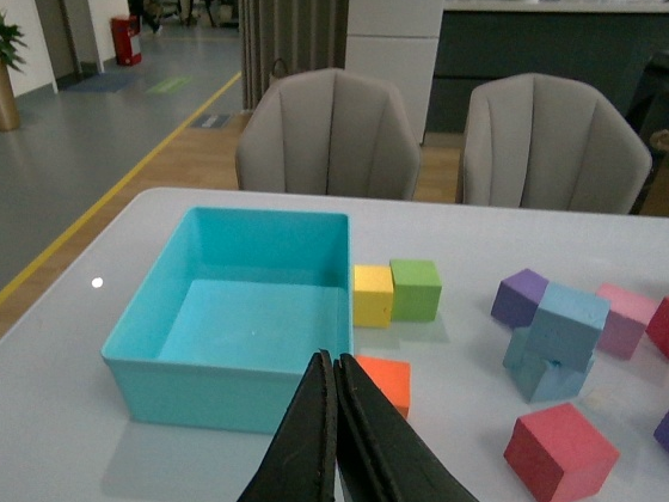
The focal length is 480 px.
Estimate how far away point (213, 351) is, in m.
0.584
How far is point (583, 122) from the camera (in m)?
1.011
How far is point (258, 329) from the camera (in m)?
0.620
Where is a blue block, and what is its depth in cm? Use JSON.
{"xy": [569, 320], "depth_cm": 45.8}
